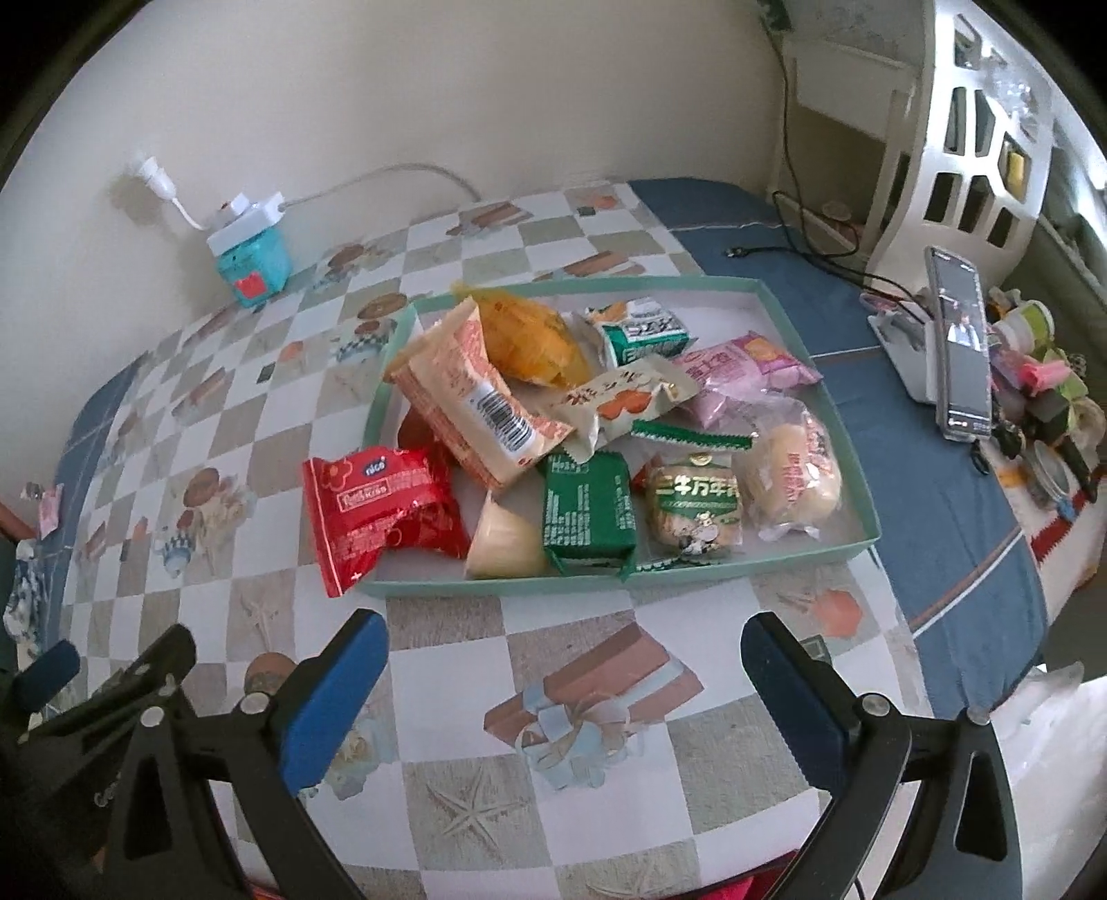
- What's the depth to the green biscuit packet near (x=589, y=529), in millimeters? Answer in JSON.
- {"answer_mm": 184}
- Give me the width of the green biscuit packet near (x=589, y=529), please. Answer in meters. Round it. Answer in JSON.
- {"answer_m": 0.04}
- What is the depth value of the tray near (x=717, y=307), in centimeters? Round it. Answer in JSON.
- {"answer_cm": 32}
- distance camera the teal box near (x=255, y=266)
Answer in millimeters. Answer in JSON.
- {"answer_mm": 374}
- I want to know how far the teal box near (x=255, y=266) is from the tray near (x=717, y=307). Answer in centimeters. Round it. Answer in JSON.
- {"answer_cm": 53}
